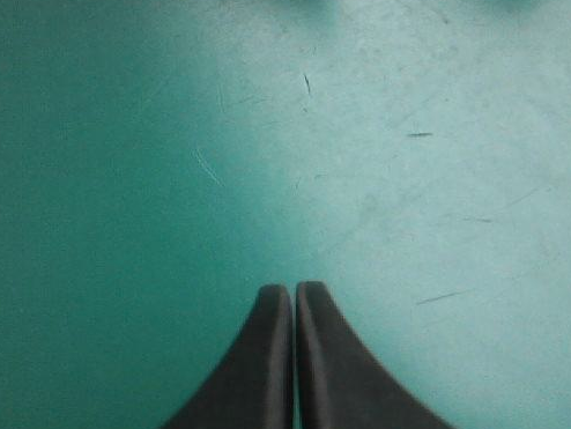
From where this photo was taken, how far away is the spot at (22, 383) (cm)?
21.2 centimetres from the camera.

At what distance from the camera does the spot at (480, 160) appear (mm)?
Around 210 millimetres.

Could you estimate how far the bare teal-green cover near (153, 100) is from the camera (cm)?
Its depth is about 23.2 centimetres.

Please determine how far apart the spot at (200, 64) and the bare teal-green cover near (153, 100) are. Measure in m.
My estimate is 0.024 metres.

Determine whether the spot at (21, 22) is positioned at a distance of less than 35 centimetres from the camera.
yes

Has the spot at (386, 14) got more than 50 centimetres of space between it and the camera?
no

